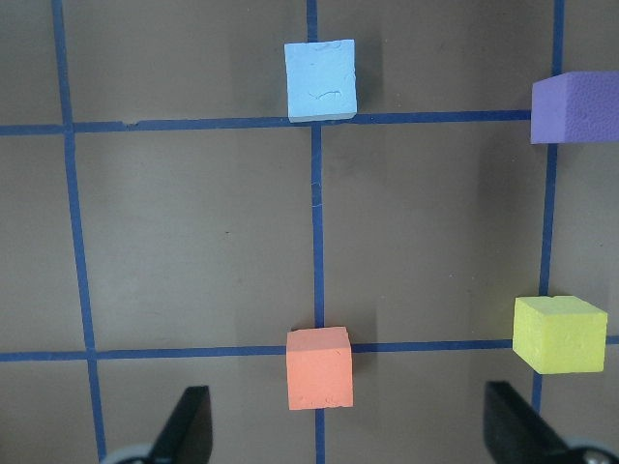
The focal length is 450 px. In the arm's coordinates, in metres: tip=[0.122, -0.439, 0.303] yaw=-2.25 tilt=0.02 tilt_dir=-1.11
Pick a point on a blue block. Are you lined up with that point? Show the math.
Blue block: pixel (321, 67)
Going straight down, the gripper lands at: (321, 260)
Error right in the picture ≈ 0.001 m
Error up in the picture ≈ 0.176 m
Picture right, in the arm's axes = (cos(yaw), sin(yaw)) = (cos(-2.25), sin(-2.25)) = (-0.628, -0.778)
Picture up, in the arm's axes = (-sin(yaw), cos(yaw)) = (0.778, -0.628)
Move = error right · picture right + error up · picture up = 0.001 · (-0.628, -0.778) + 0.176 · (0.778, -0.628) = (0.136, -0.111) m
Goal = tip + move = (0.122, -0.439) + (0.136, -0.111) = (0.258, -0.550) m
Length of the move = √(0.136² + (-0.111)²) = 0.176 m
Lined up (within 0.02 m)? 0.176 ≥ 0.02, so no
